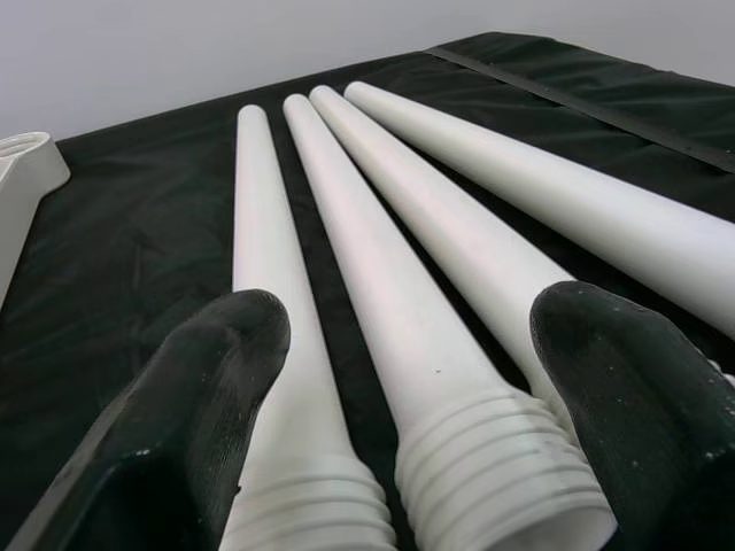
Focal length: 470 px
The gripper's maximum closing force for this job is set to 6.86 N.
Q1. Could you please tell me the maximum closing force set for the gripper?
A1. The maximum closing force is set to 6.86 N.

Q2. Checking: how far is the spot at pixel (187, 529) from my camera right now?
A2. 0.060 meters

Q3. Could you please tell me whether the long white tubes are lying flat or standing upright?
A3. The long white tubes are lying flat.

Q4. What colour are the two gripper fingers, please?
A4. Black or very dark

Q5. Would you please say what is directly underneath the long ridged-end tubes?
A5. A dark cloth-like surface is underneath the tubes.

Q6. Distance of the table legs near (379, 299) from the lens?
A6. 0.165 meters

Q7. Estimate how far from the lens the spot at pixel (133, 144) is.
A7. 0.429 meters

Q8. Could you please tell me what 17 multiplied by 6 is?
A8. 17 multiplied by 6 is 102.

